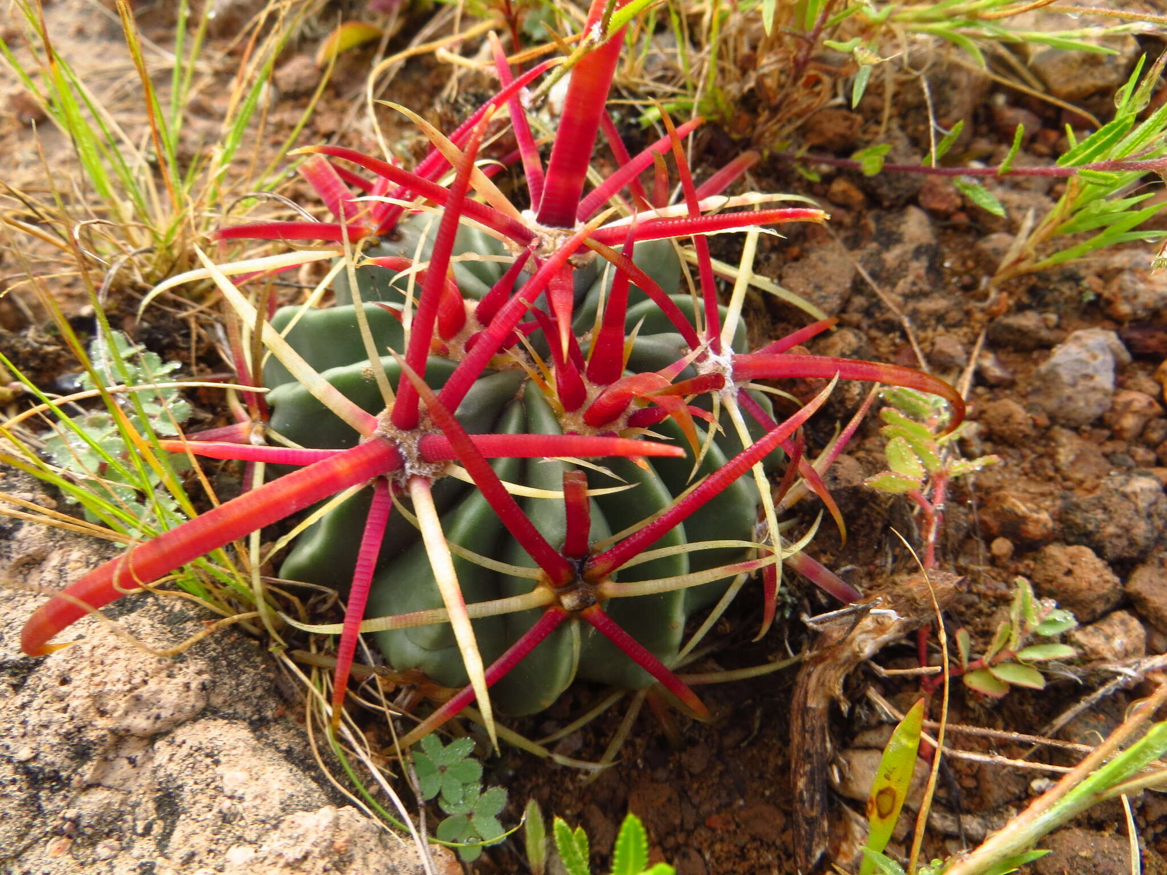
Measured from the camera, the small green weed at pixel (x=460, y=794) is 17.2 cm away.
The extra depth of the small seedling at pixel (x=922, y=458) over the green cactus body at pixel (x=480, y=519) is 4.0 cm.
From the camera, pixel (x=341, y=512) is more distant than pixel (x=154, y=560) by 3.6 cm.
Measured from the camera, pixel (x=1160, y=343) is 24.3 cm away.
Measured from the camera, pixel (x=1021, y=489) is 22.6 cm away.
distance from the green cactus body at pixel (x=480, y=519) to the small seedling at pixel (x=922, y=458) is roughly 9.2 cm
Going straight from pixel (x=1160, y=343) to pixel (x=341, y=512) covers 19.5 cm.
